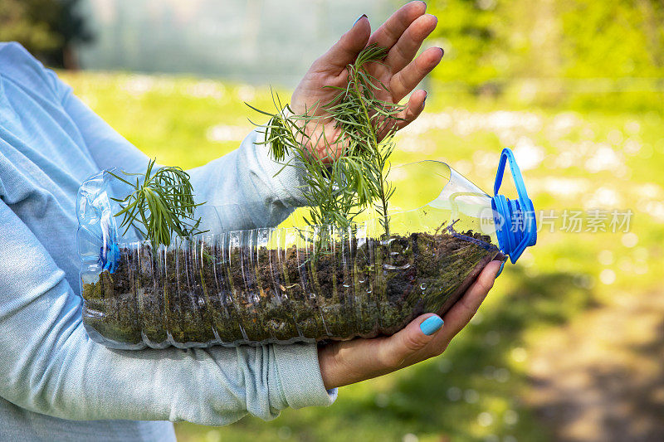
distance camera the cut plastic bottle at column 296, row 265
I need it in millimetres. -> 631 millimetres
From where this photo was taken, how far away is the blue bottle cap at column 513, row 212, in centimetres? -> 65.4 centimetres
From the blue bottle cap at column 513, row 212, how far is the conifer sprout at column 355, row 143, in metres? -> 0.131 metres
